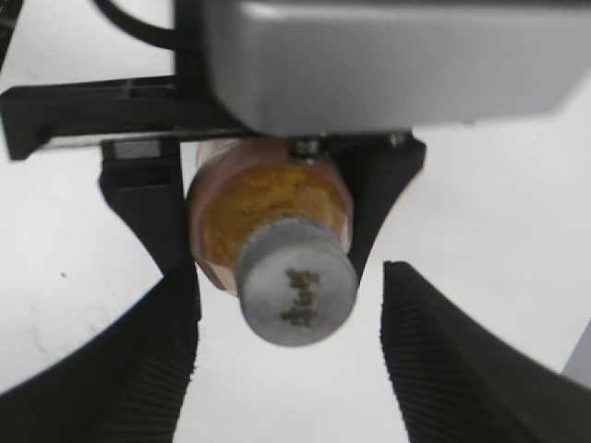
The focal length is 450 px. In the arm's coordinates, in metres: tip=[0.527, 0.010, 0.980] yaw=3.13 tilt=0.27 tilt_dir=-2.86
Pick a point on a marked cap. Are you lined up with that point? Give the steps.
Marked cap: pixel (296, 293)
Going straight down, the gripper lands at: (293, 299)
Offset right in the image: about -0.001 m
Offset up in the image: about 0.006 m
Image right, in the arm's axes = (cos(yaw), sin(yaw)) = (cos(3.13), sin(3.13)) = (-1.000, 0.012)
Image up, in the arm's axes = (-sin(yaw), cos(yaw)) = (-0.012, -1.000)
Move = offset right * image right + offset up * image up = -0.001 * (-1.000, 0.012) + 0.006 * (-0.012, -1.000) = (0.001, -0.006) m
New position = tip + move = (0.527, 0.010) + (0.001, -0.006) = (0.528, 0.004) m
Length of the move = sqrt(0.001^2 + (-0.006)^2) = 0.006 m
Lined up (within 0.02 m)? 0.006 < 0.02, so yes
